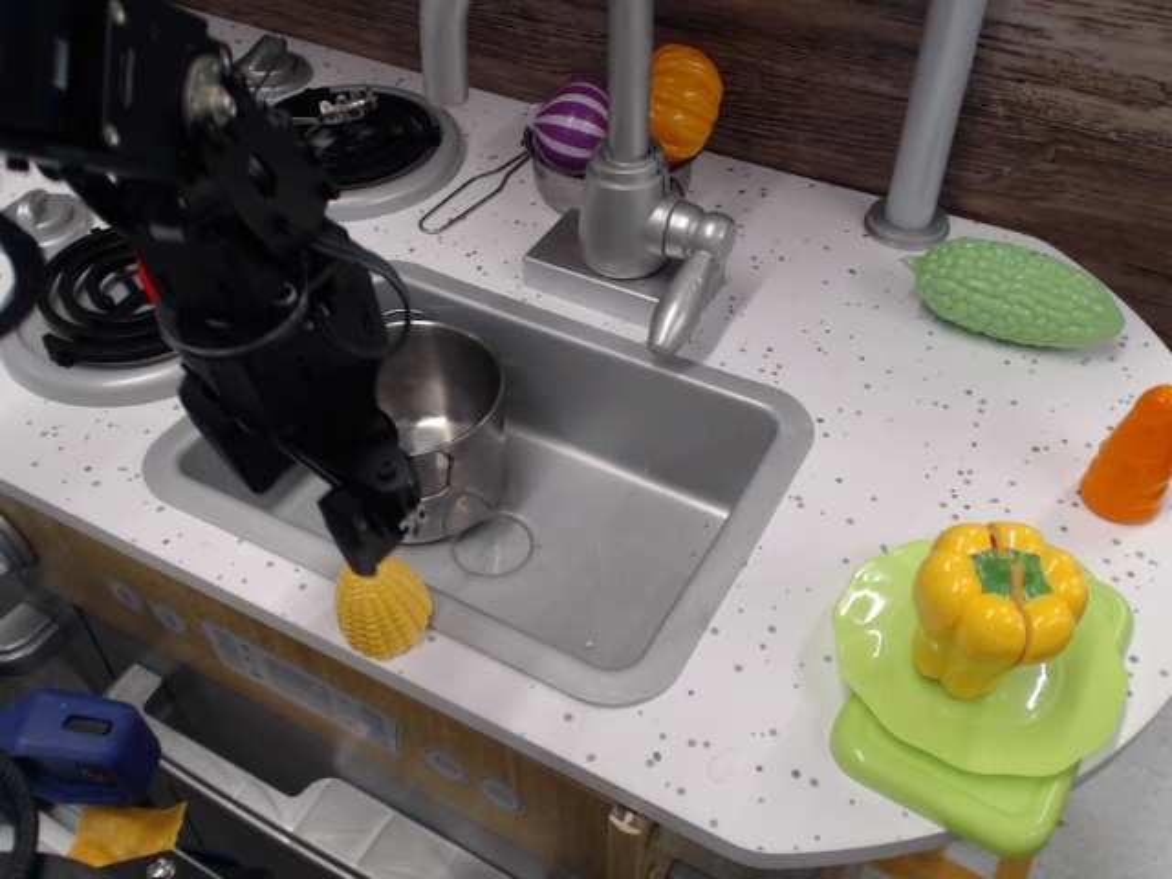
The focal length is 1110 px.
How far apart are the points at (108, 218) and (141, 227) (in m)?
0.01
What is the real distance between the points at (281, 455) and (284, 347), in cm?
9.7
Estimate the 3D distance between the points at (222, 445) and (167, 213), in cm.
11.5
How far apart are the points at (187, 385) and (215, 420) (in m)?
0.01
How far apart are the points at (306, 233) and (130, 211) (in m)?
0.04
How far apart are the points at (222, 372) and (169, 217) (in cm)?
6.0
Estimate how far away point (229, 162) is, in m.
0.24
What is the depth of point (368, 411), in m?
0.33
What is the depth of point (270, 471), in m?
0.39
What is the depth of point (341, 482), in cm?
32.9
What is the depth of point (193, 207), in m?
0.26
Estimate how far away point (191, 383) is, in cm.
35.4
